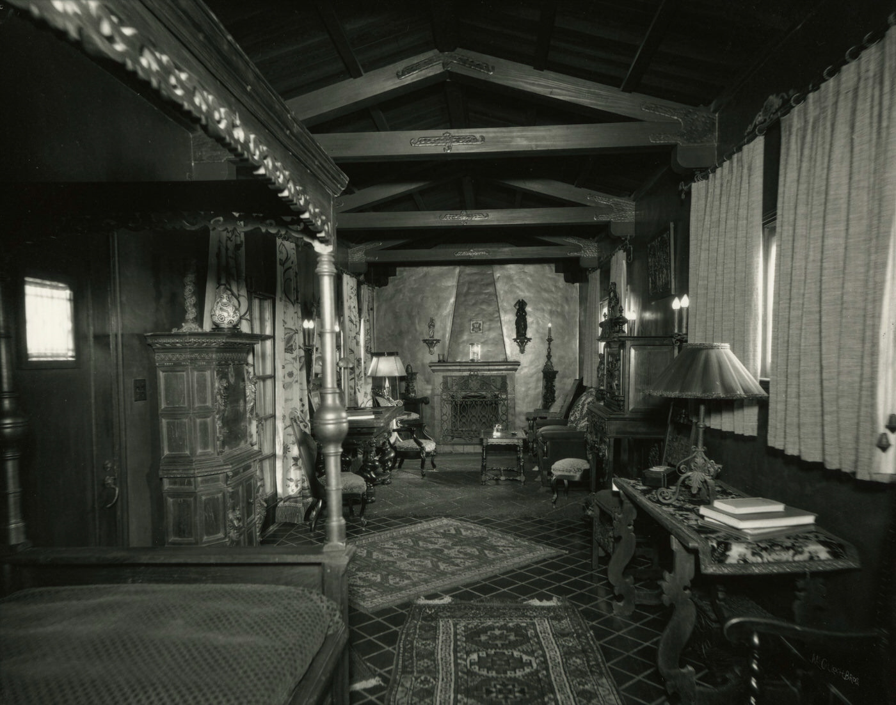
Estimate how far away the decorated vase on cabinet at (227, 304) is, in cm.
392.8
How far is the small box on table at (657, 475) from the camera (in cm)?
330.3
